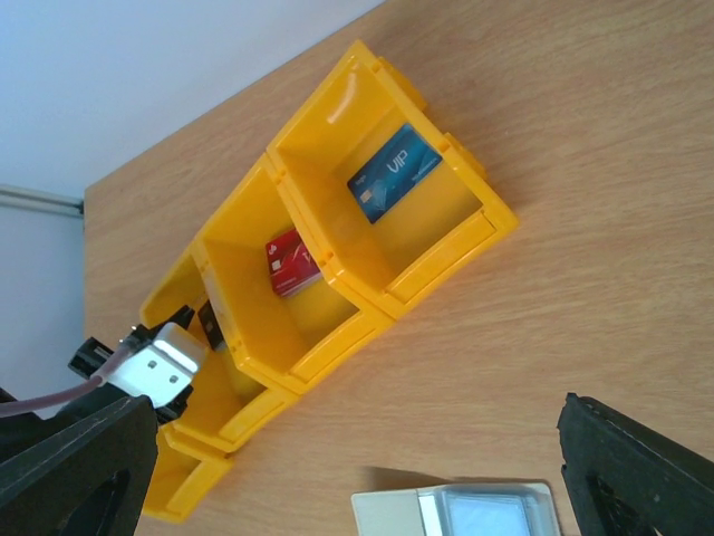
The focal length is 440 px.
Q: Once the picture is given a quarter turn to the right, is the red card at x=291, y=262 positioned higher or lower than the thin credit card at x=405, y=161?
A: higher
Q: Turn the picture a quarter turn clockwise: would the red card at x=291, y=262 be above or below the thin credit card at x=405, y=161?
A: above
